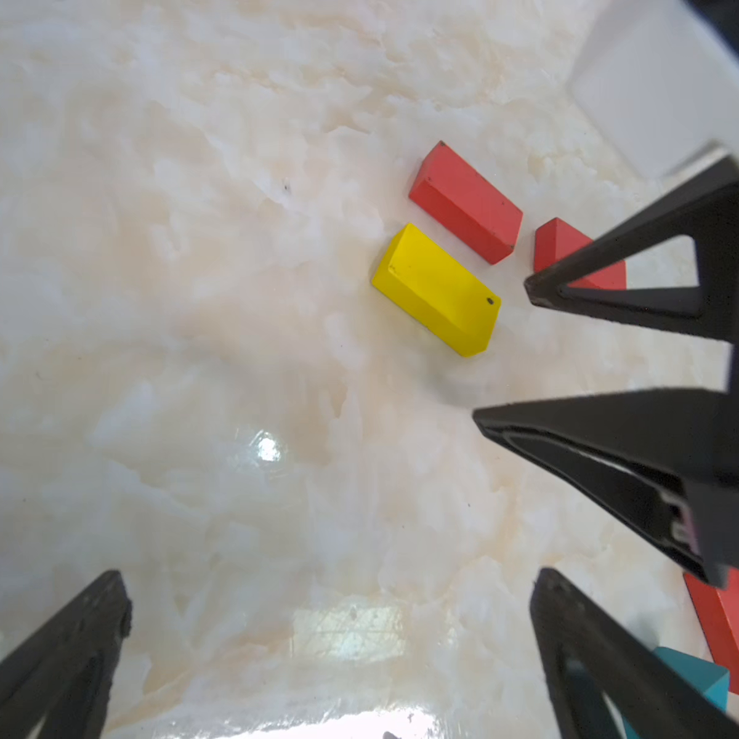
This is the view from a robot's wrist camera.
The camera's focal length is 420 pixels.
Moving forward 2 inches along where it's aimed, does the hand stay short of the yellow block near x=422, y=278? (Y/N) Y
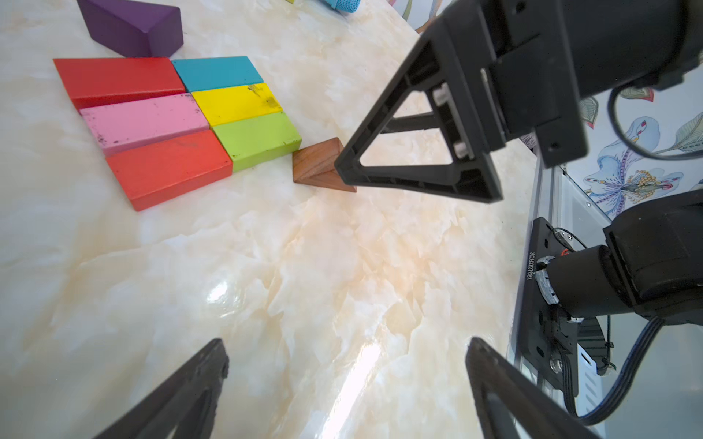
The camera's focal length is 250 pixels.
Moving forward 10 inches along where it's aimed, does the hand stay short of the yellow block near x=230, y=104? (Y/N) N
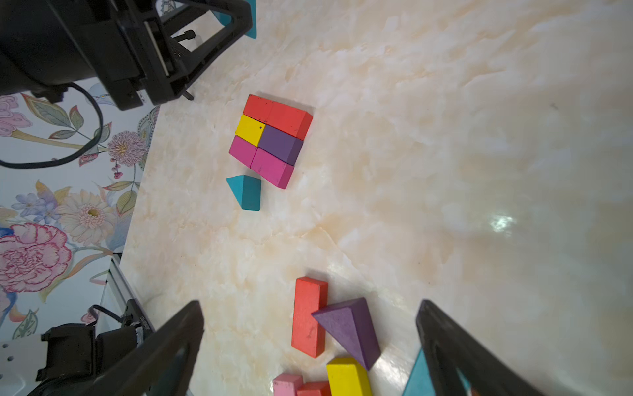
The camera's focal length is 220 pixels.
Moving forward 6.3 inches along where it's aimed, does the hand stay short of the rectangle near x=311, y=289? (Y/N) N
